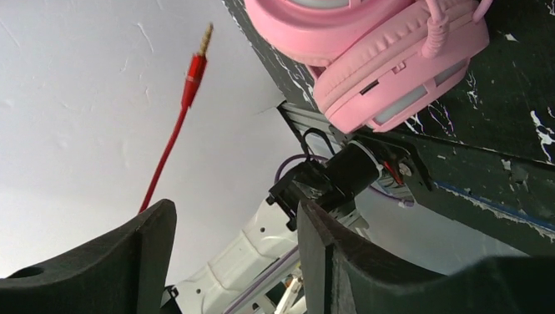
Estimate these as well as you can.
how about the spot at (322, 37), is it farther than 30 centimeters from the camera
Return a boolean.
false
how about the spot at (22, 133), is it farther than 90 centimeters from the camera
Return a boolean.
false
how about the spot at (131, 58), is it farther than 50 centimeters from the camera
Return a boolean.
true
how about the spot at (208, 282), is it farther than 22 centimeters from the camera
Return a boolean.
true
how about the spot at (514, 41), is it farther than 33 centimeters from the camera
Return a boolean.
false
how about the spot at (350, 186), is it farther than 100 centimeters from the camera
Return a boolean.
false
